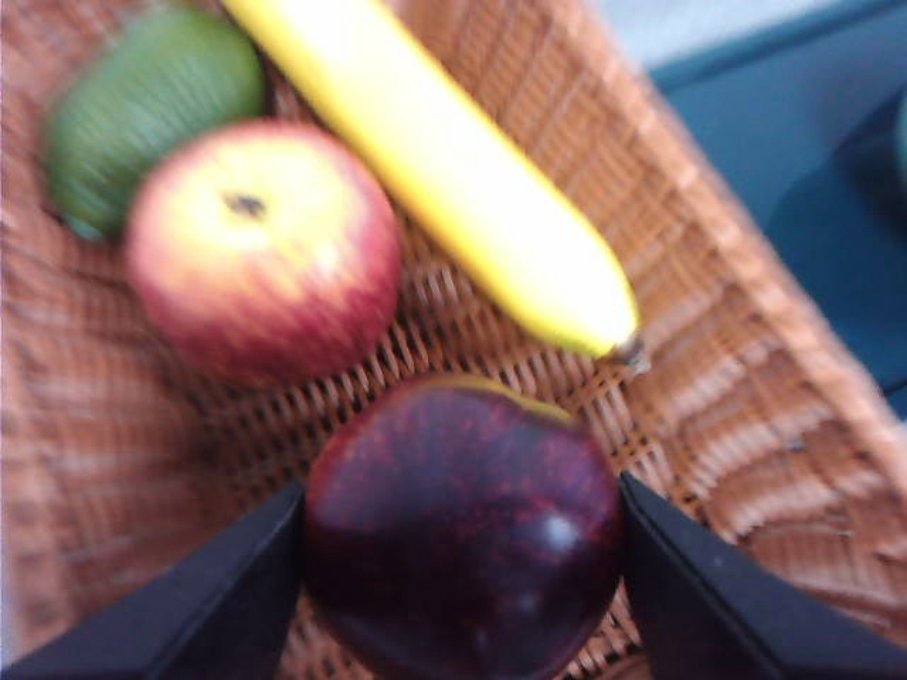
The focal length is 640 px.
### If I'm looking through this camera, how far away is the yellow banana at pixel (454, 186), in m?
Around 0.193 metres.

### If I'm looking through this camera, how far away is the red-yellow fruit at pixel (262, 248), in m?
Around 0.153 metres.

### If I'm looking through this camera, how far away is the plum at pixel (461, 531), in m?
Around 0.093 metres.

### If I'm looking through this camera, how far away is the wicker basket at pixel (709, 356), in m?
Around 0.181 metres.

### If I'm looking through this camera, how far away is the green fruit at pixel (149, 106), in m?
Around 0.188 metres.

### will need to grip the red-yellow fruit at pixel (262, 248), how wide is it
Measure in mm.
Around 67 millimetres.

